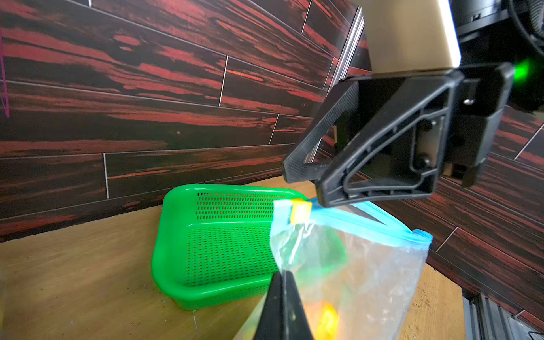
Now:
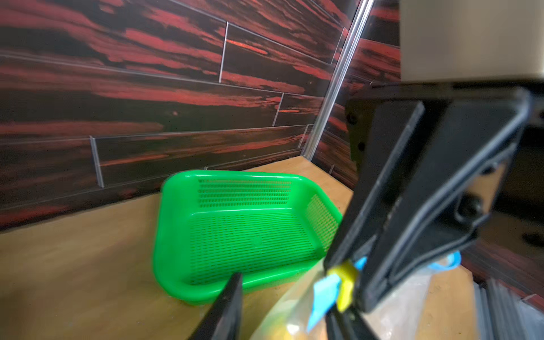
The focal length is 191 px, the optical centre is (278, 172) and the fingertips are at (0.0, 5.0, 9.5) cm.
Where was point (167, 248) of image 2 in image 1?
[165, 254]
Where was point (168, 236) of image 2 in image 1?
[167, 244]
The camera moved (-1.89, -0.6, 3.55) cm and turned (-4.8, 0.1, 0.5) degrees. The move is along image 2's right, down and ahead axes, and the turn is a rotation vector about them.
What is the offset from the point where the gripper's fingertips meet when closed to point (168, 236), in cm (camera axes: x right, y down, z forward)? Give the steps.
Same point in image 1: (167, 244)
Lens distortion: small
With the camera's turn undone = (167, 244) rotated by (4.8, -0.1, -0.5) degrees = (170, 227)
Shift in y = 227 - 236 = -9 px, too small to triangulate
Depth ≈ 28.1 cm
Right of the camera ≈ -16.3 cm
Down from the camera ≈ 8.8 cm
From the fingertips = (right, down, depth) - fingertips = (-16.3, 8.8, 28.1) - (0.0, 5.0, 9.5) = (-16.3, 3.8, 18.6) cm
Between the fingers? no
